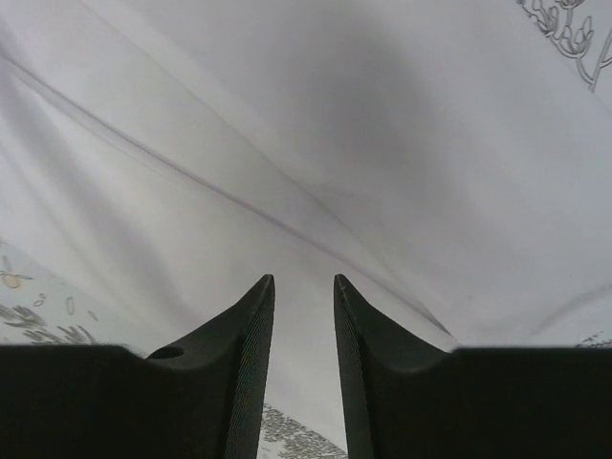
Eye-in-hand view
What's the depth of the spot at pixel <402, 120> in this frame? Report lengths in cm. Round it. ~16 cm
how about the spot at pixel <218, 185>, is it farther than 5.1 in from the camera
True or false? true
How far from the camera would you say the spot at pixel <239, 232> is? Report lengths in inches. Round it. ~7 in
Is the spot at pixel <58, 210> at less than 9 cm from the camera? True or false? false
